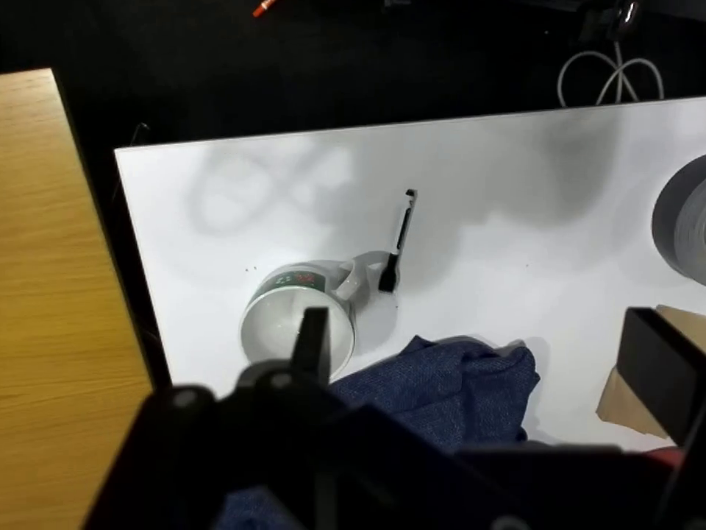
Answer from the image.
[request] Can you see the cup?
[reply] Yes
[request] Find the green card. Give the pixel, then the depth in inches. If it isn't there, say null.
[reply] null
